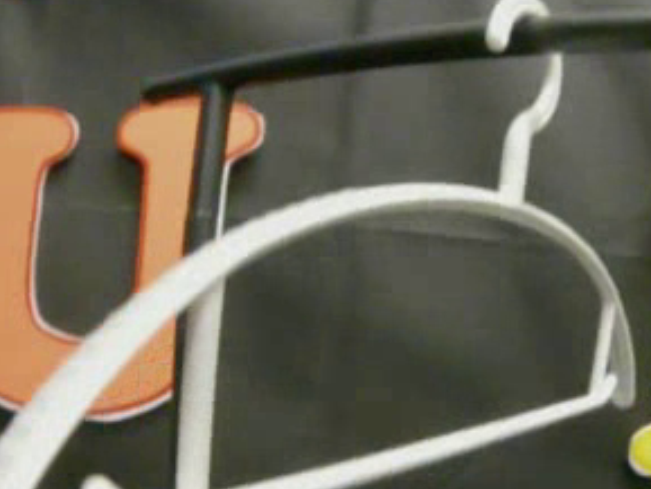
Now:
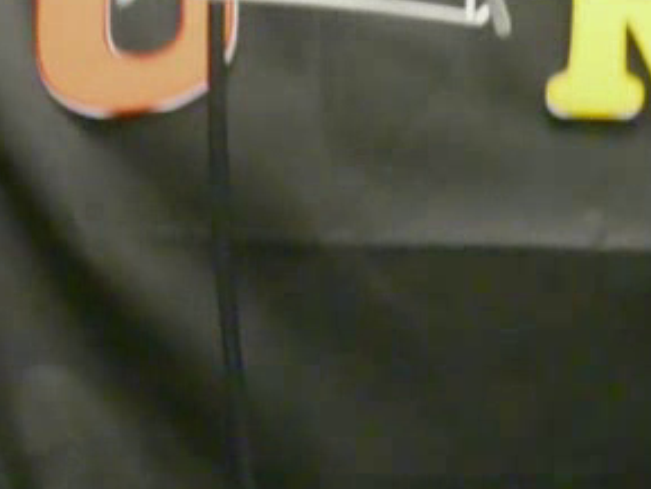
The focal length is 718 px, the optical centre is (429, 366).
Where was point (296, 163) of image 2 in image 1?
out of view
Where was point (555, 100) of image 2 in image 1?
[642, 454]
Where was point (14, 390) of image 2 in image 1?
out of view
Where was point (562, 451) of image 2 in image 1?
out of view
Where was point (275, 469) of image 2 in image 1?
out of view
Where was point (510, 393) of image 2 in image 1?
out of view
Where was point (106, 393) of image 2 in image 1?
out of view
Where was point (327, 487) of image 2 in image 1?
out of view
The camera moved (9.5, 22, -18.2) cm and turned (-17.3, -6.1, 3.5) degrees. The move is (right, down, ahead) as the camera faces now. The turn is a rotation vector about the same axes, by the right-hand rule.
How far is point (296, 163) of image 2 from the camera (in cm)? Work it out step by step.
Match in image 1: out of view, so can't triangulate
Depth ≈ 75.2 cm
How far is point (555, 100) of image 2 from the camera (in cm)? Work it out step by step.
Match in image 1: (642, 454)
Lens distortion: too large to triangulate
Depth ≈ 71.1 cm
